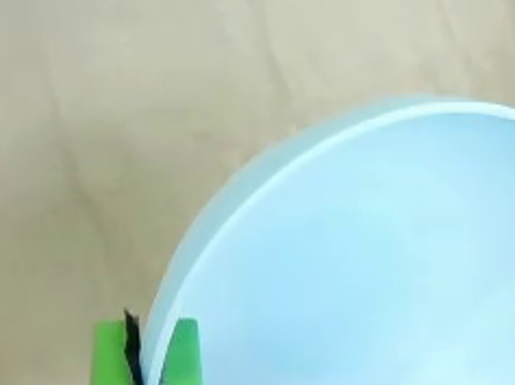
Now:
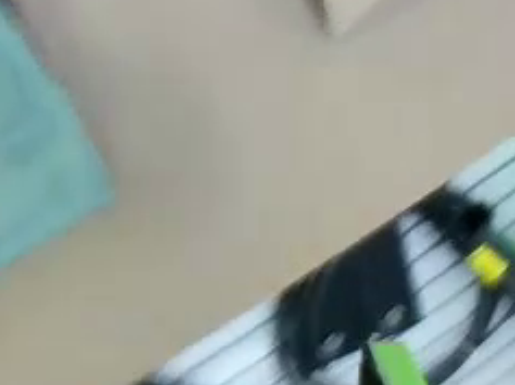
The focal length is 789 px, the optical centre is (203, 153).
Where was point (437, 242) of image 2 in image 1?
out of view
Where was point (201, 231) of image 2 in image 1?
out of view
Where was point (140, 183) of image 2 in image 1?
out of view
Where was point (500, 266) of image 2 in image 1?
out of view
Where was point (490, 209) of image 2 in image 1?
out of view
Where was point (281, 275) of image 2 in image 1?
out of view
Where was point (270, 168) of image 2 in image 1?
out of view
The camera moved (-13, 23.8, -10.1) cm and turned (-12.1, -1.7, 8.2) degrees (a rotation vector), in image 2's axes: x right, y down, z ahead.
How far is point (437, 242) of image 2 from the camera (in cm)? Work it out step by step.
In image 1: out of view, so can't triangulate
Depth by eye ≈ 71.2 cm
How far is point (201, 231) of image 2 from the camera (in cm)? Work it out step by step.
In image 1: out of view, so can't triangulate
Depth by eye ≈ 50.0 cm
